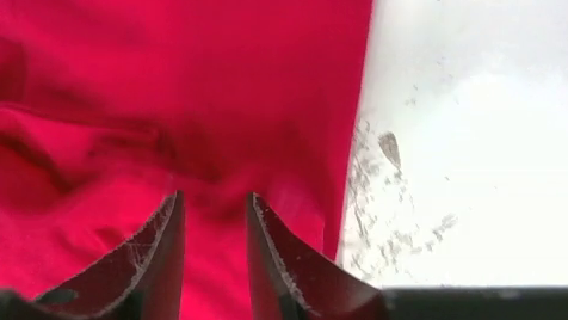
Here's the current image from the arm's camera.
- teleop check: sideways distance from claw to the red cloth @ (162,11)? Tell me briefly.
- Best guess: 2.3 centimeters to the left.
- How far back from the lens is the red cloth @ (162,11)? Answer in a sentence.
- That's 20.6 centimeters.
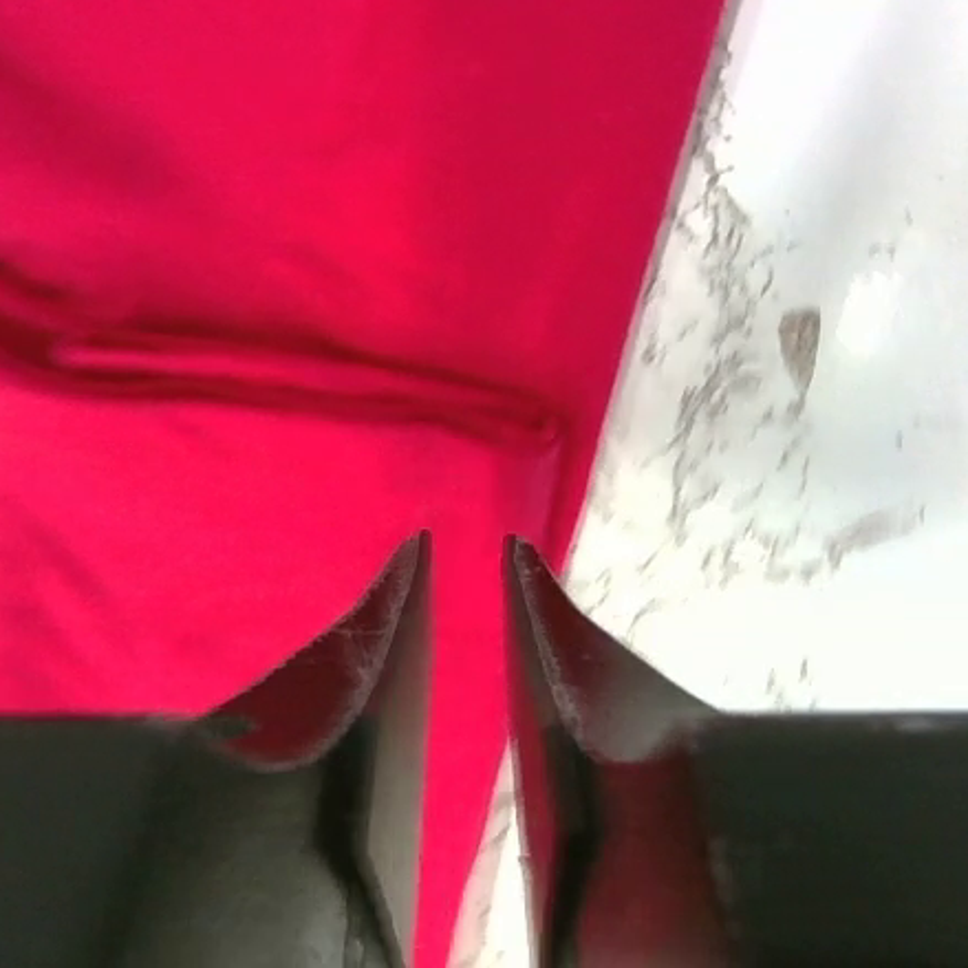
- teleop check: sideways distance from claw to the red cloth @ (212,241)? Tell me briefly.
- Best guess: 5.2 centimeters to the left.
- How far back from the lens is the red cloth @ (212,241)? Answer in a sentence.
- That's 17.7 centimeters.
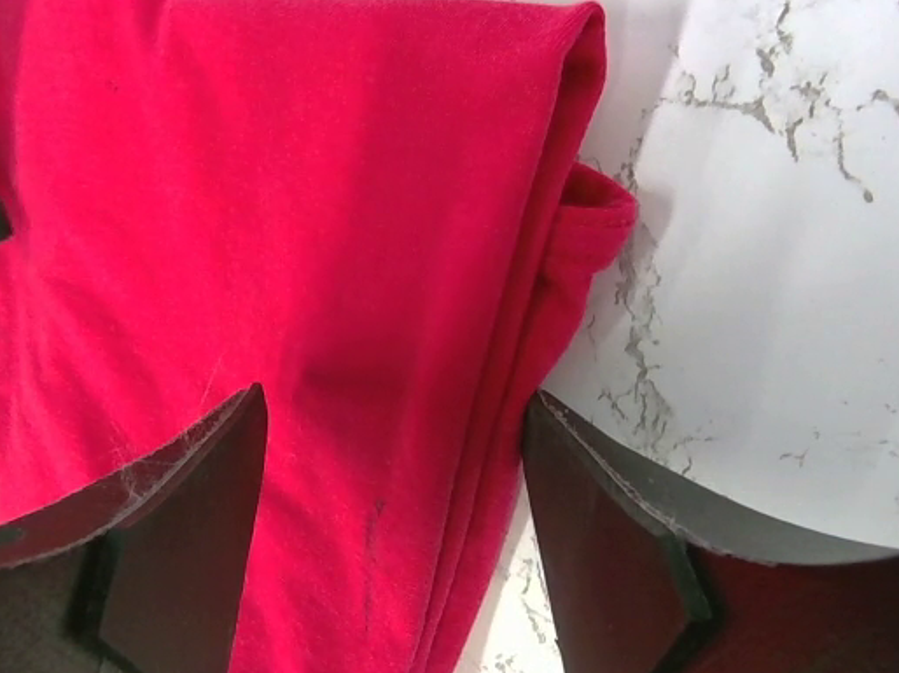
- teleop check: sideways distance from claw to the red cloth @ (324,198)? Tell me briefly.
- Best guess: 1.4 centimeters to the left.
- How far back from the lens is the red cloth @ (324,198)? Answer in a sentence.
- That's 14.9 centimeters.
